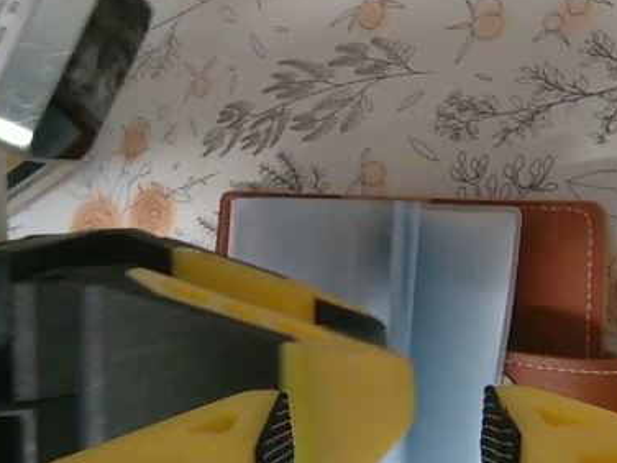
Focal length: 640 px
gripper has to go right for the brown cover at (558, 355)? Answer yes or no.
Answer: Yes.
How far does the TCP still need to travel forward to reach the level of the brown cover? (in cm) Answer in a sentence.
Answer: The forward distance from the fingertips along the gripper's pointing direction to the brown cover is 7.2 centimetres.
